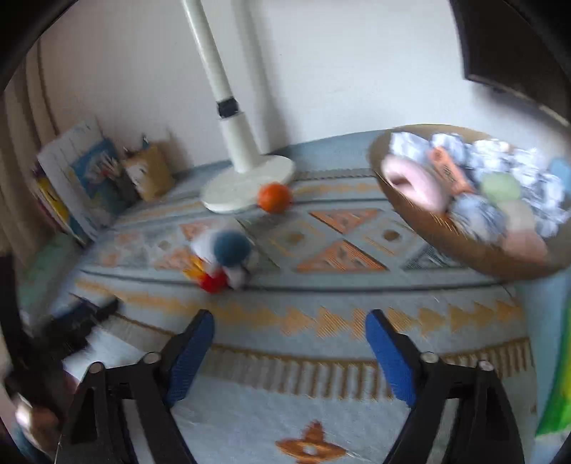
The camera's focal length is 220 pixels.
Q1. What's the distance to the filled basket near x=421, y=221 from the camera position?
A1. Approximately 5.1 in.

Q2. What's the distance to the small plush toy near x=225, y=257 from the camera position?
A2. Approximately 7.7 in.

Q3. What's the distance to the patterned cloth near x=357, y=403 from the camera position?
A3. Approximately 4.5 in.

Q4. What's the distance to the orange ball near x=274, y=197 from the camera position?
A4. Approximately 9.9 in.

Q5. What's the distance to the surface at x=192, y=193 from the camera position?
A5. Approximately 15.5 in.

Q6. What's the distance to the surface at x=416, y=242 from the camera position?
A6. Approximately 7.6 in.

